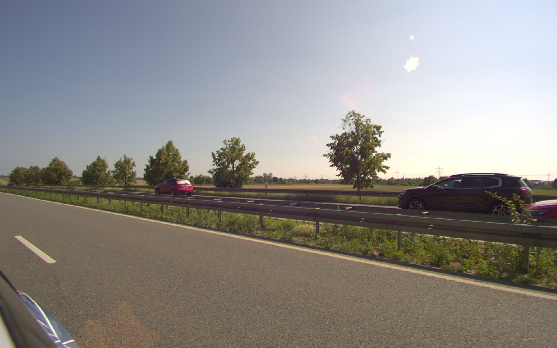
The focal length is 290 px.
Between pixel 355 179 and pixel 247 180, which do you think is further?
pixel 247 180

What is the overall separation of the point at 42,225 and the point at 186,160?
34669 millimetres

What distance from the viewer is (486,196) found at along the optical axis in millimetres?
10241

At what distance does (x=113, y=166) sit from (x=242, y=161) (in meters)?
31.0

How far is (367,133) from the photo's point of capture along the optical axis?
20717 millimetres

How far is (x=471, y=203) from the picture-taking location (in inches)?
412

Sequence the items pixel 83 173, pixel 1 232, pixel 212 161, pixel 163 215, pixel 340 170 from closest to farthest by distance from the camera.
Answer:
pixel 1 232 → pixel 163 215 → pixel 340 170 → pixel 212 161 → pixel 83 173

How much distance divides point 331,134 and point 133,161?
43.2m

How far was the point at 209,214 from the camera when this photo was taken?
40.4ft

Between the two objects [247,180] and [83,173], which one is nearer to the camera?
[247,180]

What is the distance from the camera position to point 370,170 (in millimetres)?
21111

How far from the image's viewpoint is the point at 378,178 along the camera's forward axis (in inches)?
862

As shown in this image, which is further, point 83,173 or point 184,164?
point 83,173

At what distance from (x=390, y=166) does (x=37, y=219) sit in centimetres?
1968

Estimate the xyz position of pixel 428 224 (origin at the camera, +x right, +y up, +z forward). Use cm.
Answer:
(286, -92, 536)

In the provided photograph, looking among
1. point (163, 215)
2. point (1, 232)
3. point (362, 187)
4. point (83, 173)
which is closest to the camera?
point (1, 232)

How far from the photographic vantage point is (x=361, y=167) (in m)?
20.3

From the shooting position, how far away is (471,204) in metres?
10.5

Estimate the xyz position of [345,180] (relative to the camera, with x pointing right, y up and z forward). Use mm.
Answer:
(5590, -545, 22608)

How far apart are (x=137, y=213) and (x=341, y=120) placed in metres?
16.3

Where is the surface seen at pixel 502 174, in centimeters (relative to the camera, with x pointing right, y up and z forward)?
(865, -7, 1095)

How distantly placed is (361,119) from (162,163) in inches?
1110

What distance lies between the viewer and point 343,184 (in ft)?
73.4
